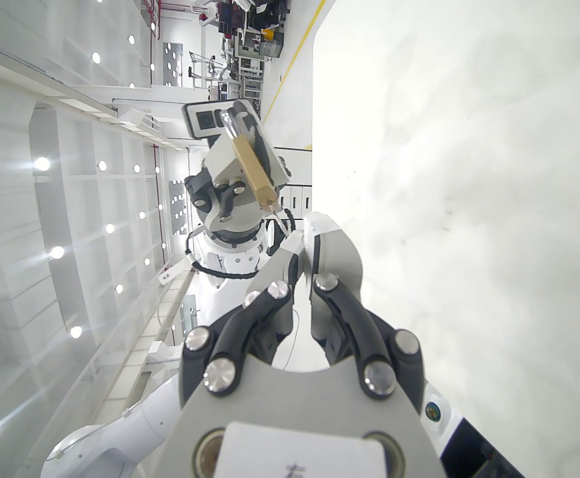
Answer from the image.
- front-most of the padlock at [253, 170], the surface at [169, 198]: The padlock at [253, 170]
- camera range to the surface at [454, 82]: 20cm
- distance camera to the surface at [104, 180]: 403cm
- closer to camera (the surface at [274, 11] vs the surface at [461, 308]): The surface at [461, 308]
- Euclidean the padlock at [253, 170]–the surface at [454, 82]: 22cm
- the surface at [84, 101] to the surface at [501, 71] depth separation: 286cm
